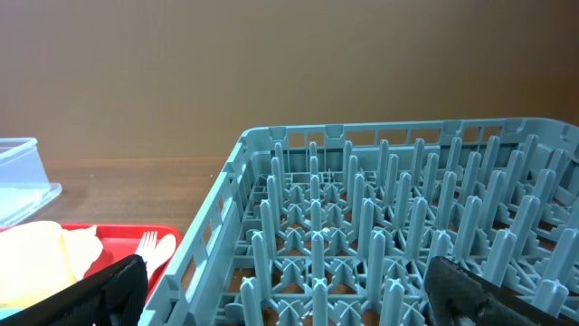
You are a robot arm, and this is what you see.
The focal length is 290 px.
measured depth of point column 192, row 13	20.9in.
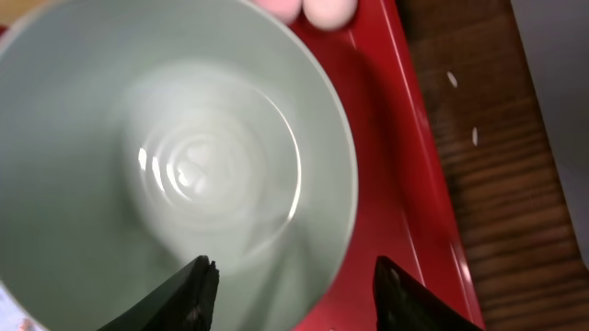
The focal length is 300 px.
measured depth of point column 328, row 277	3.5in.
